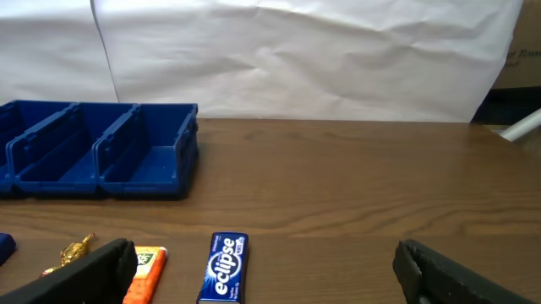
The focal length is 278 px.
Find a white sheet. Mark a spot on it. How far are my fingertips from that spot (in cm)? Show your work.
Where the fingertips would meet: at (269, 239), depth ~ 9.9 cm
White sheet: at (296, 58), depth ~ 55.8 cm
Forward = object depth - fingertip depth = 55.8 - 9.9 = 45.9 cm
Right of the fingertips ~ 5.5 cm
Down from the fingertips ~ -22.4 cm
Straight-line distance = sqrt(forward**2 + right**2 + down**2) = sqrt(45.9**2 + 5.5**2 + (-22.4)**2) = 51.4 cm
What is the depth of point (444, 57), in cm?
56.9
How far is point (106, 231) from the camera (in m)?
0.323
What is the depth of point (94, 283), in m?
0.075
